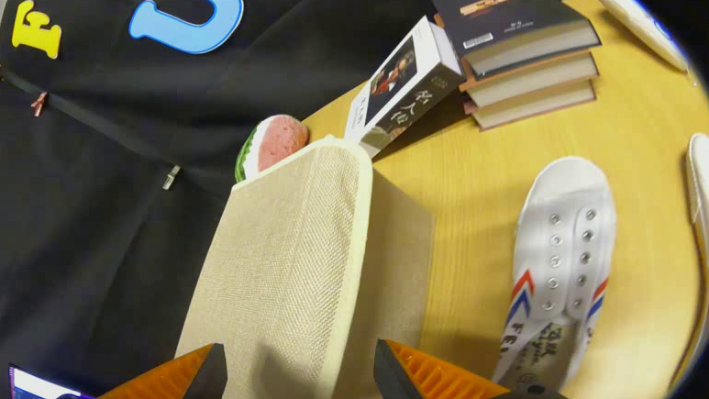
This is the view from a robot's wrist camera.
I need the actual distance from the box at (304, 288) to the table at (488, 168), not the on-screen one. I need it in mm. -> 274 millimeters
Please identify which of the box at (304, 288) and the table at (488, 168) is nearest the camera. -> The box
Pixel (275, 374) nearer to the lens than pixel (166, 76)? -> Yes
